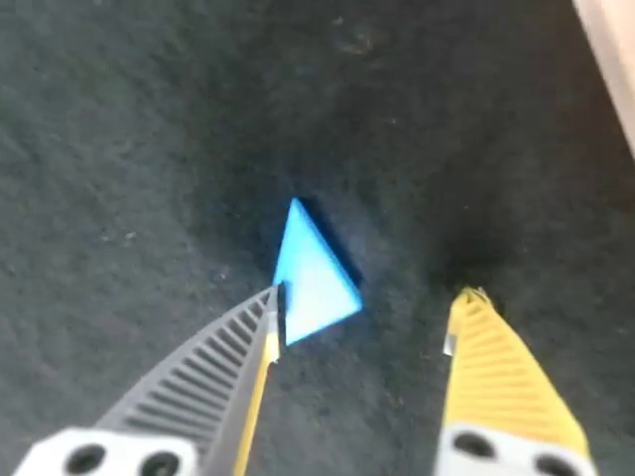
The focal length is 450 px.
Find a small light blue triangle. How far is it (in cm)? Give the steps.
Location: (313, 273)
Edge pixels: (274, 275), (341, 261)
Size in pixels = sqrt((341 - 274)**2 + (275 - 261)**2) = 68 px
Physical size ~ 1.9 cm
Depth = focal length * physical size / size in pixels = 450 * 1.9 / 68 = 12.6 cm
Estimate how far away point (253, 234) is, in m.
0.12
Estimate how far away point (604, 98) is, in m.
0.10
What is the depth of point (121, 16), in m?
0.10
